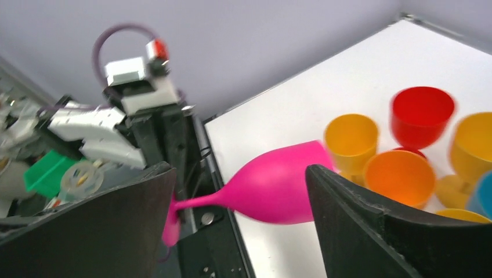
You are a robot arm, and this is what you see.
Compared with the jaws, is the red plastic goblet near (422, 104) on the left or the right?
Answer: Pretty sure it's right.
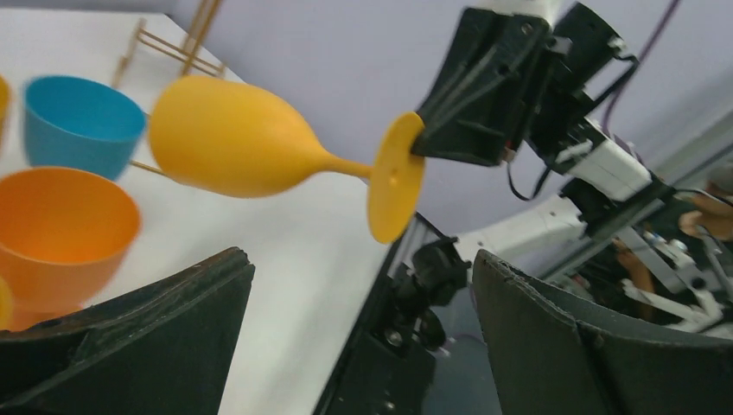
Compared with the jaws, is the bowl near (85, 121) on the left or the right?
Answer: Pretty sure it's left.
